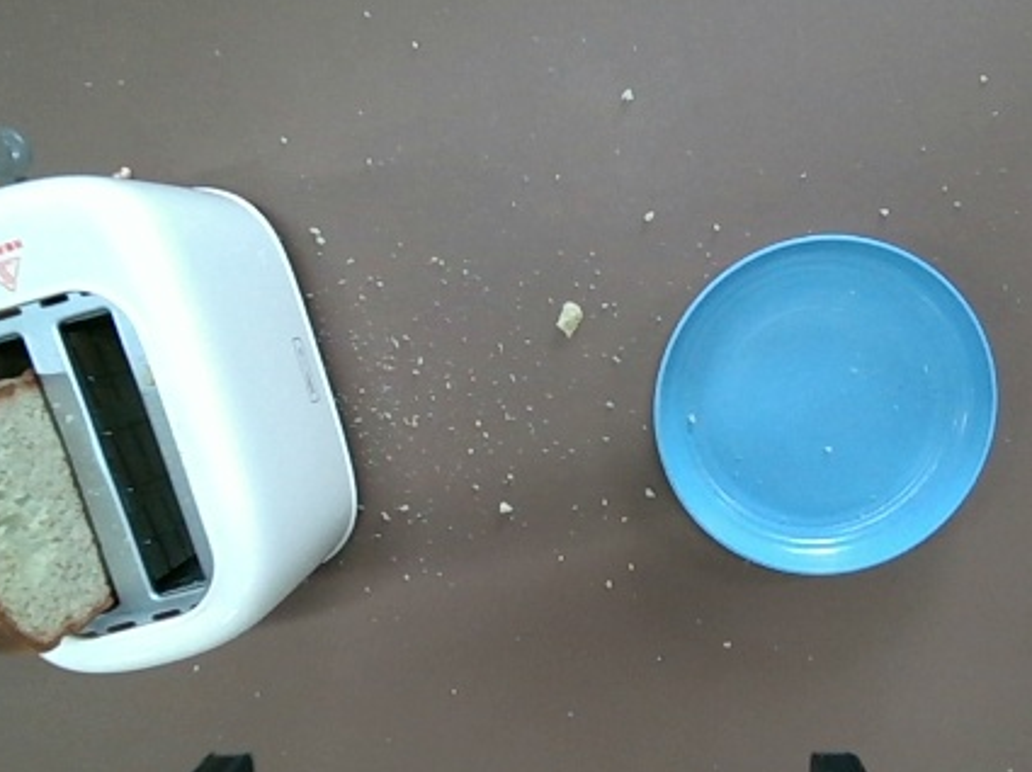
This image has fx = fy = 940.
Query: Would swinging the camera right bring the toaster closer to the middle of the image?
Result: no
Query: If you kept only the pixel columns with index above width / 2, would the blue plate near (826, 377) still be visible?
Result: yes
Query: With columns numbered from the left edge, is the column shift that would bring the toaster to the centre positive or negative?
Result: positive
